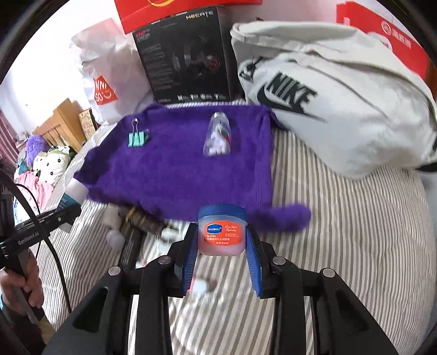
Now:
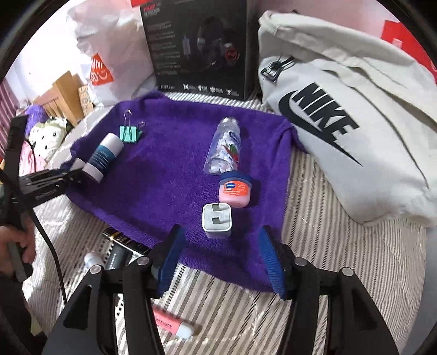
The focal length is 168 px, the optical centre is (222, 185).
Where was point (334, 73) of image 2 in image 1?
[294, 61]
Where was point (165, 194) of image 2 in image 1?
[174, 175]
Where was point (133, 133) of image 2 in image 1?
[141, 138]
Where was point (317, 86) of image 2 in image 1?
[281, 73]
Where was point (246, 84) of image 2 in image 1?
[229, 87]
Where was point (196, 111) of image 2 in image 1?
[192, 112]
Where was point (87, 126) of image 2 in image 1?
[95, 142]
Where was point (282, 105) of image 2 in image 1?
[260, 96]
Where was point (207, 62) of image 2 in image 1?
[194, 74]
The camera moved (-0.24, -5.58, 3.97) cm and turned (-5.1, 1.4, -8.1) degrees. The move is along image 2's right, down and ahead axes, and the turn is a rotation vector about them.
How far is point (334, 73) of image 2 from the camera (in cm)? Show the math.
In image 1: (294, 61)
Lens distortion: too large to triangulate
Depth: about 13.7 cm
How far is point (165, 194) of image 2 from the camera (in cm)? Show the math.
In image 1: (174, 175)
Lens distortion: small
With the camera's turn undone = (174, 175) rotated by (5.1, -1.4, 8.1) degrees = (172, 153)
Parallax in y = 153 - 194 = -41 px
Pixels from centre = 153 - 185 = -32 px
Depth = (focal length * move down - pixels from centre * move ahead) / parallax = (168 * (-5.58) - (-32) * 3.97) / (-41) = (-937.44 - (-127.04)) / (-41) = -810.4 / (-41) = 19.8 cm
